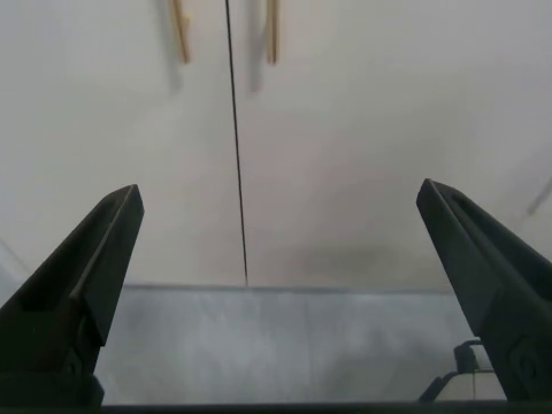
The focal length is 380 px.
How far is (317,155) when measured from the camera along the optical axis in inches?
17.92

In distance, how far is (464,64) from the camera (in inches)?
14.61

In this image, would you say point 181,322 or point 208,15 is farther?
point 181,322

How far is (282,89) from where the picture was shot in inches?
15.06

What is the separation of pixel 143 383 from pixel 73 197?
417mm

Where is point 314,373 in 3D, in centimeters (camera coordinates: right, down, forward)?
(7.5, 32.8, 72.8)

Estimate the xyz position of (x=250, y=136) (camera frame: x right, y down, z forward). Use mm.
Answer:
(-31, -81, 427)

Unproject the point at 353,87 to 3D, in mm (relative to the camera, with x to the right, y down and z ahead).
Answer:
(79, -122, 386)

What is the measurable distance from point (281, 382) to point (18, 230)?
0.536 m

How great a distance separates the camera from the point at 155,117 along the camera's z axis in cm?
40.1

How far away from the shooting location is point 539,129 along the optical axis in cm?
43.9

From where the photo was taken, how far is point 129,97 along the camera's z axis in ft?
1.243

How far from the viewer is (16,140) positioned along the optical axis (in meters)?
0.412

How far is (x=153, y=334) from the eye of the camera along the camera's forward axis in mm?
765

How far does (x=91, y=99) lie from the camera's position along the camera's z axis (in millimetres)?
377

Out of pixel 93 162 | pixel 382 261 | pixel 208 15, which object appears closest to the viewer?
pixel 208 15

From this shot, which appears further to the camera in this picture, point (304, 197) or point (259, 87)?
point (304, 197)

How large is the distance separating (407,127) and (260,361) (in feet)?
1.773

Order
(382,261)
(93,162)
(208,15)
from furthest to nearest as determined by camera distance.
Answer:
(382,261) > (93,162) > (208,15)

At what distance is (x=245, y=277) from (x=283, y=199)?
0.223m

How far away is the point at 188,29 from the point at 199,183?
0.201 metres

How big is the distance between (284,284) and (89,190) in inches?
15.05

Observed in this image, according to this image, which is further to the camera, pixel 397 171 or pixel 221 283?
pixel 221 283
